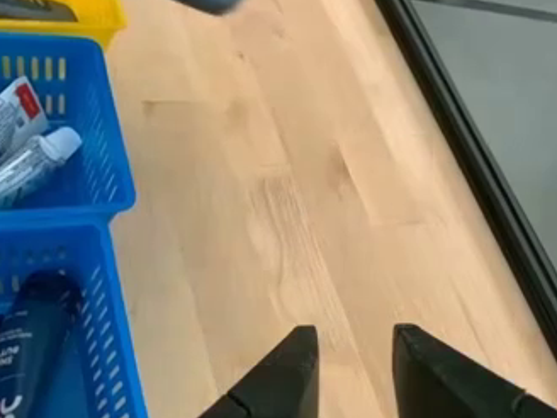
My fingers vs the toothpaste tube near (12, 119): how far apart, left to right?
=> That's 16.7 cm to the left.
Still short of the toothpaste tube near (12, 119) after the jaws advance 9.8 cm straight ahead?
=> Yes.
